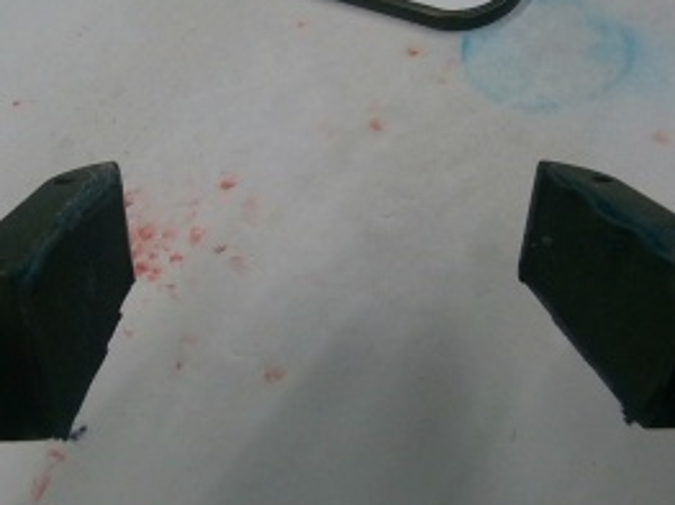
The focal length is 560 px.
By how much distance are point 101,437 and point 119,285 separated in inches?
2.02

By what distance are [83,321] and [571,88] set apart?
0.134 metres

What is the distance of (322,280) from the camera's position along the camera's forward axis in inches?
5.52

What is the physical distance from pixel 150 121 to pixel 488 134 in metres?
0.106

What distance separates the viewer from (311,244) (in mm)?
145

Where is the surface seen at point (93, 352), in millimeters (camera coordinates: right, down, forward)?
(-41, 17, 91)

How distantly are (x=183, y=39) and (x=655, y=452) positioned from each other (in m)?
0.182

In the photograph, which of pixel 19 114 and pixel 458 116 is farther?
pixel 19 114

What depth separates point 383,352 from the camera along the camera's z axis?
12.9 centimetres

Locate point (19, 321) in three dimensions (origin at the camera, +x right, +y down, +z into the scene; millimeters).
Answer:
(-42, 9, 70)

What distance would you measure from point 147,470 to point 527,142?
0.123 metres

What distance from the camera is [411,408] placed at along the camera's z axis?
12.2 centimetres

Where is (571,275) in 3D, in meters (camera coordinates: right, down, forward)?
(0.039, 0.004, 0.095)

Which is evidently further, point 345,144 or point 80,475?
point 345,144

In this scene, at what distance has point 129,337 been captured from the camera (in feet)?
0.471

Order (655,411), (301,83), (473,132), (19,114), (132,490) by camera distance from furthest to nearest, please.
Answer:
1. (19,114)
2. (301,83)
3. (473,132)
4. (132,490)
5. (655,411)

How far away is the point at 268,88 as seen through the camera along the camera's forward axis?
0.174 meters

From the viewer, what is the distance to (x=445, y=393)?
0.122m

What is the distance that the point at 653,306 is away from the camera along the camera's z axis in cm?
7.9

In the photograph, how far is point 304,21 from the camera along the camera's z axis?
0.606 ft

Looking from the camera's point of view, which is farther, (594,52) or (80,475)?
(594,52)

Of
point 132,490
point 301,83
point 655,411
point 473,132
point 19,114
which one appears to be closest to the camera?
point 655,411

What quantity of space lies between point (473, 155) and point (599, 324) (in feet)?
0.226
